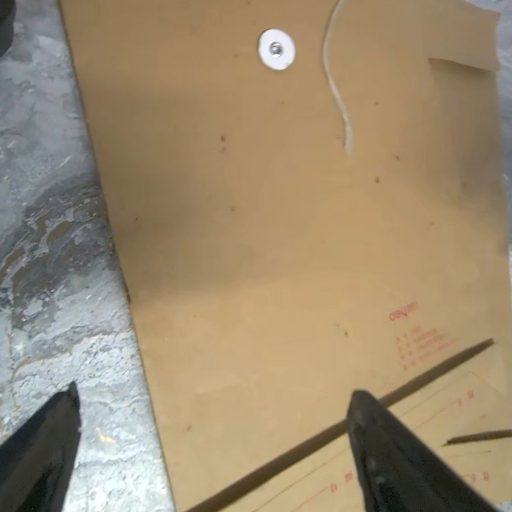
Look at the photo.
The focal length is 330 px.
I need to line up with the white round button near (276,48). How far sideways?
Right by 40 millimeters
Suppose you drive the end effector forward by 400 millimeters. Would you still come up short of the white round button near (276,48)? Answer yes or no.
No
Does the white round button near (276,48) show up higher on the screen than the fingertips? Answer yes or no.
Yes
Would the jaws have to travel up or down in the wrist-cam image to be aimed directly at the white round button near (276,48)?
Up
